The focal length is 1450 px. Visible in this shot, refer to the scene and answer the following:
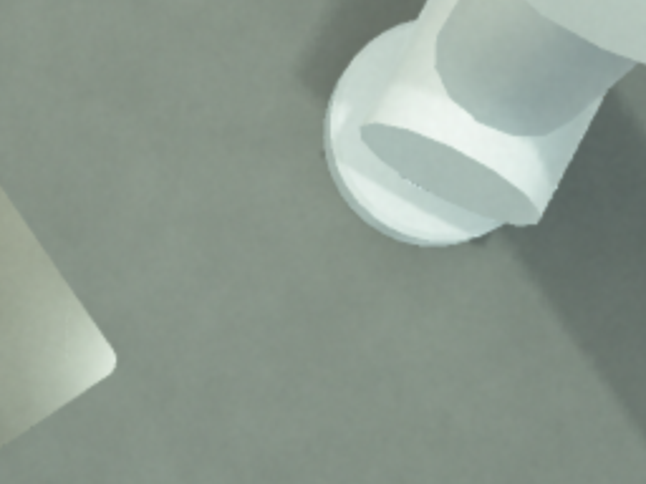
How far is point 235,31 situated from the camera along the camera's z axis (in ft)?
2.958

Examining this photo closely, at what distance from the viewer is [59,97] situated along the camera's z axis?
34.68 inches

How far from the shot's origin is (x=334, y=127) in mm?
870

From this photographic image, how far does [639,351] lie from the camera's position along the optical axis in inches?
36.06
